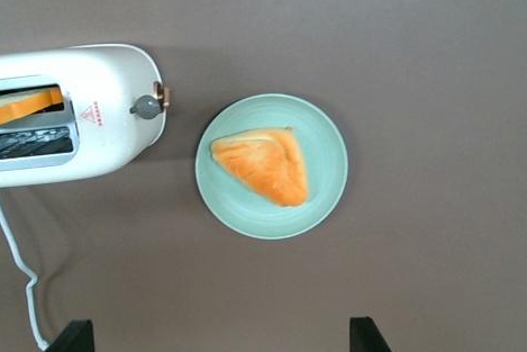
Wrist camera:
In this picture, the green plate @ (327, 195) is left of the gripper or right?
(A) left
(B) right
B
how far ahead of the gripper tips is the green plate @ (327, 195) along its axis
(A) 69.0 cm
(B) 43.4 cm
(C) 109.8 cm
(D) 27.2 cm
B
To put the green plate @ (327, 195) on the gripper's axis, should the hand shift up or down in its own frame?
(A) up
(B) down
B
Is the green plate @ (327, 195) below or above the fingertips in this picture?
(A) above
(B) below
A
